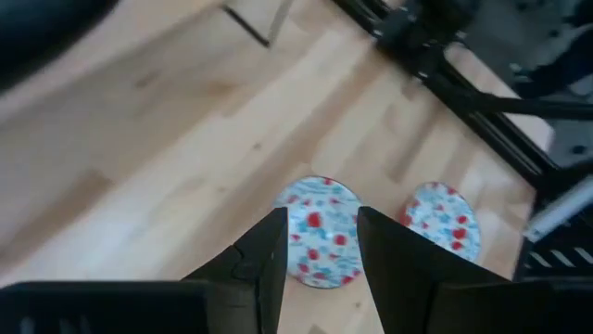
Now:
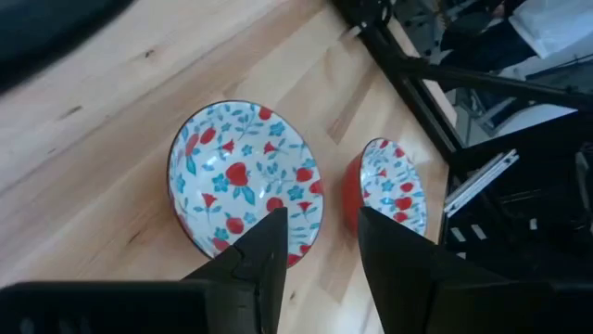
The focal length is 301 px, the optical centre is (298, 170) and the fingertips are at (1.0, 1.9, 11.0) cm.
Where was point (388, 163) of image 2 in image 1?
[443, 200]
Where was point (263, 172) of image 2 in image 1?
[331, 217]
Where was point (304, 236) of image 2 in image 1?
[357, 264]
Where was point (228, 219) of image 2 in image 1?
[308, 250]
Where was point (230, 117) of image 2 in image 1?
[305, 186]
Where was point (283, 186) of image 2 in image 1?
[345, 227]
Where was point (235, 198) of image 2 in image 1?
[313, 235]
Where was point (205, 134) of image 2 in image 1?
[290, 198]
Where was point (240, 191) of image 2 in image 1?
[316, 231]
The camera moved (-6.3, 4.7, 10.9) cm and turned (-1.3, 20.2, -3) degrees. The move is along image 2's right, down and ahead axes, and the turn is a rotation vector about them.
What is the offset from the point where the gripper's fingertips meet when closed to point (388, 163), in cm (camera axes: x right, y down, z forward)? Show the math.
Same point in image 1: (443, 200)
Lens distortion: small
Corrected for the turn = (443, 200) rotated by (1.3, -20.2, 3) degrees = (326, 195)
Disparity in x = 326 − 388 = -62 px
Pixels from centre = 326 − 298 = 28 px
Depth = (focal length × move right − pixels from centre × move ahead) ÷ disparity = (301 × (-6.3) − 28 × 10.9) ÷ (-62) = (-1896.3 − 305.2) ÷ (-62) = -2201.5 ÷ (-62) = 35.5 cm
Right of the camera = (x − centre x) × depth ÷ focal length = (388 − 298) × 35.5 ÷ 301 = 10.6 cm
Down from the camera = (y − centre y) × depth ÷ focal length = (163 − 170) × 35.5 ÷ 301 = -0.8 cm
Offset = (right, down, depth) − fingertips = (10.6, -0.8, 35.5) − (1.0, 1.9, 11.0) = (9.6, -2.7, 24.5) cm
Between the fingers? no
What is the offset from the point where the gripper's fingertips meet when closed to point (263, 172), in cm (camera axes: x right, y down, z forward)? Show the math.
Same point in image 1: (331, 217)
Lens distortion: small
Corrected for the turn = (331, 217) rotated by (1.3, -20.2, 3) degrees = (221, 210)
Disparity in x = 221 − 263 = -42 px
Pixels from centre = 221 − 298 = -77 px
Depth = (focal length × move right − pixels from centre × move ahead) ÷ disparity = (301 × (-6.3) − (-77) × 10.9) ÷ (-42) = (-1896.3 − (-839.3)) ÷ (-42) = -1057 ÷ (-42) = 25.2 cm
Right of the camera = (x − centre x) × depth ÷ focal length = (263 − 298) × 25.2 ÷ 301 = -2.9 cm
Down from the camera = (y − centre y) × depth ÷ focal length = (172 − 170) × 25.2 ÷ 301 = 0.2 cm
Offset = (right, down, depth) − fingertips = (-2.9, 0.2, 25.2) − (1.0, 1.9, 11.0) = (-3.9, -1.7, 14.2) cm
Between the fingers? no
